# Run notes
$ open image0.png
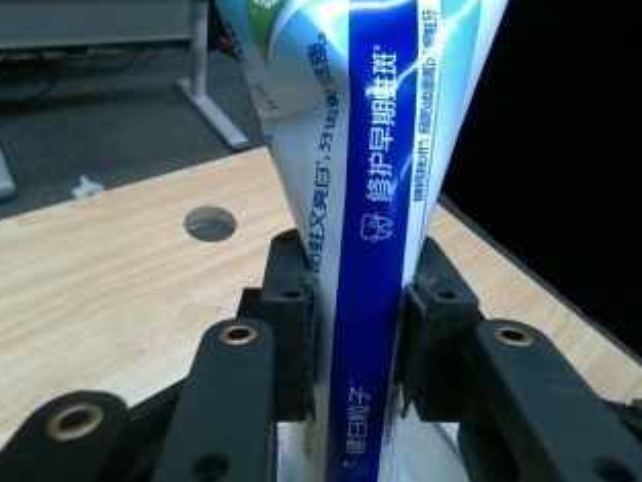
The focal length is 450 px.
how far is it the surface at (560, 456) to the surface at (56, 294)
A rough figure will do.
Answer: 37cm.
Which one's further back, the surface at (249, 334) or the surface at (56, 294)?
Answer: The surface at (56, 294).
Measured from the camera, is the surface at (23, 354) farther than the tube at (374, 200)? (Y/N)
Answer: Y.
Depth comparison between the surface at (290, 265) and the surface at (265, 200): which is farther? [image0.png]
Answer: The surface at (265, 200).
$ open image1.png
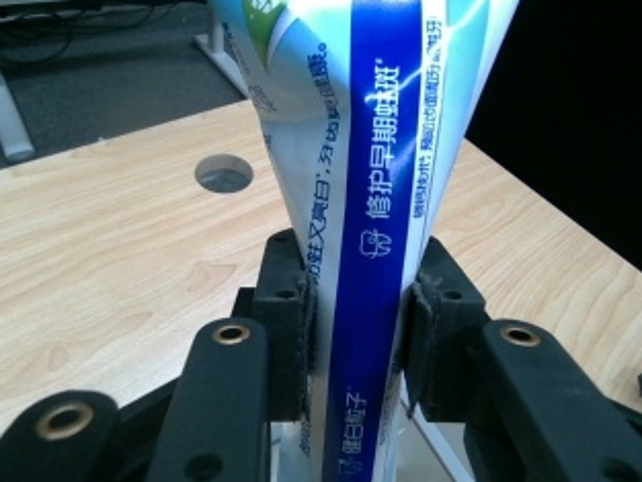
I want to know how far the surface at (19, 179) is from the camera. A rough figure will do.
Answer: 34cm.
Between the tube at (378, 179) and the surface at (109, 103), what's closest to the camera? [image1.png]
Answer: The tube at (378, 179).
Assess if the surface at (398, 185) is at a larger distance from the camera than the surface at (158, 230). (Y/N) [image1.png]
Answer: N.
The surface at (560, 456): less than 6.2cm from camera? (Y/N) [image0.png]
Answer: Y.
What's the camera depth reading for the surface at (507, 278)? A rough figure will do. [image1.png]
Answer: 36cm.
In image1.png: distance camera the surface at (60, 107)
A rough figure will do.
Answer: 133cm.
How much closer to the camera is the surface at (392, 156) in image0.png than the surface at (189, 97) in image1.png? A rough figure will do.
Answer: 140cm.
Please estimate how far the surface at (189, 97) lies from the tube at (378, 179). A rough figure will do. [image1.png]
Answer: 154cm.
